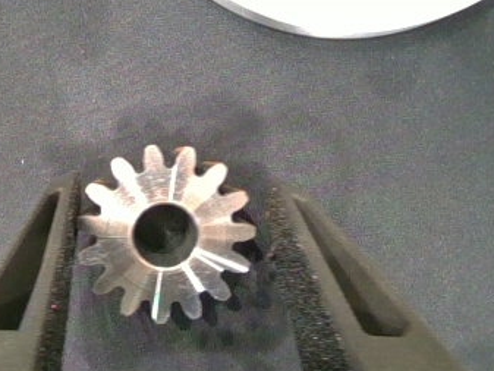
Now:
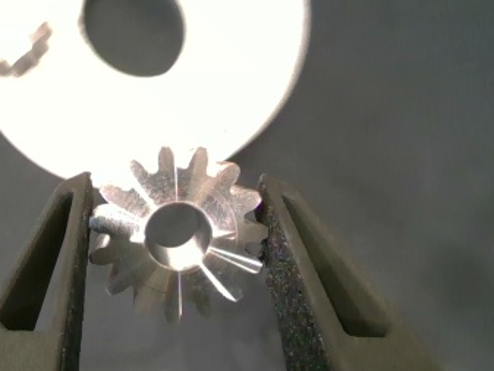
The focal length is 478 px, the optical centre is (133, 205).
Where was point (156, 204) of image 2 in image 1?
moved
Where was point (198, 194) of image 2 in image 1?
moved
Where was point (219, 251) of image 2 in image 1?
moved
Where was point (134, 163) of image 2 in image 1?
moved
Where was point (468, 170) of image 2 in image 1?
out of view
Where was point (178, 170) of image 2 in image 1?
moved
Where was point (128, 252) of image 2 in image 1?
moved
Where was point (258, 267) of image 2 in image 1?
on the gripper
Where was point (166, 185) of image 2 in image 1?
moved
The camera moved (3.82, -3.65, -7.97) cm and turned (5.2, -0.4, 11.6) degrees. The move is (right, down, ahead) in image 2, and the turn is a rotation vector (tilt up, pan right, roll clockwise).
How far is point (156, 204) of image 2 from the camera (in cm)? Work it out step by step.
Match in image 1: it moved, so can't triangulate
Depth by eye ≈ 10.7 cm
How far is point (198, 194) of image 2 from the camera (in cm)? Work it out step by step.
Match in image 1: it moved, so can't triangulate
Depth by eye ≈ 10.8 cm
